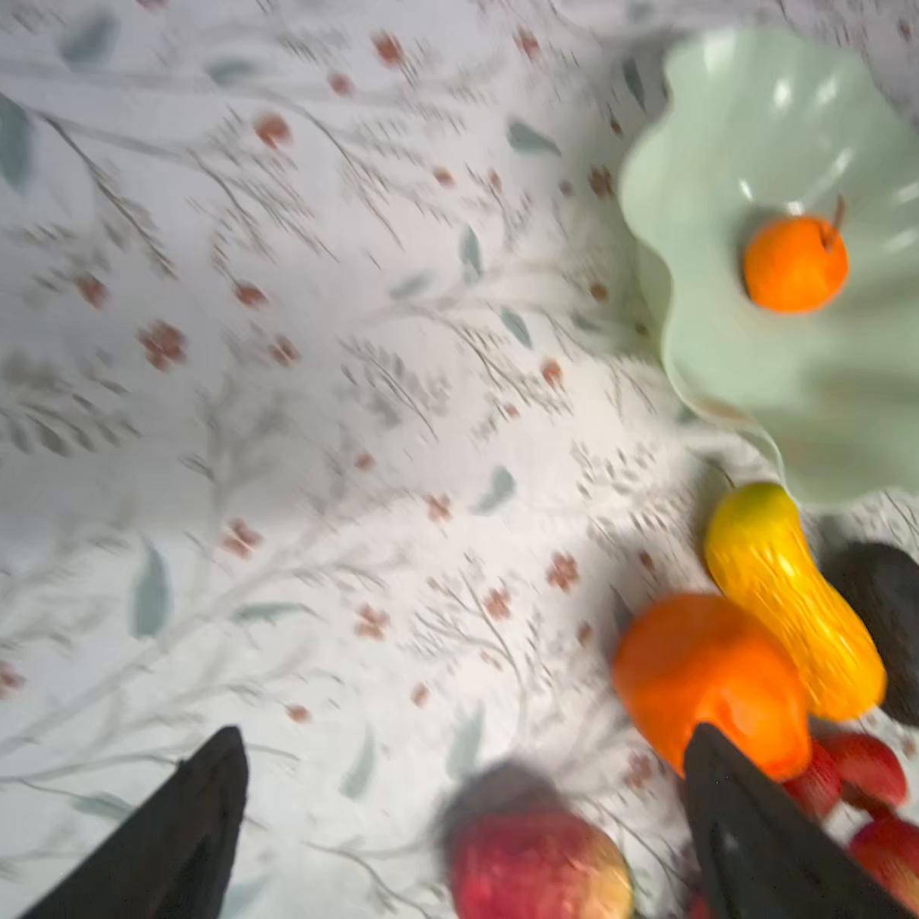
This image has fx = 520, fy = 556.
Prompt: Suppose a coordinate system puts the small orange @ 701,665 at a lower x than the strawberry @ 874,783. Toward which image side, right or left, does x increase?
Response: right

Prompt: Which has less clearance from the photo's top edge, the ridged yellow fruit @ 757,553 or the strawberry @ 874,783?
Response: the ridged yellow fruit

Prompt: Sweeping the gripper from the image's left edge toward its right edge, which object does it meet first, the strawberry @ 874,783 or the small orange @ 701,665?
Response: the small orange

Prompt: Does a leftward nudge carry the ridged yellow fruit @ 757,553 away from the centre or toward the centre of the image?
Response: toward the centre

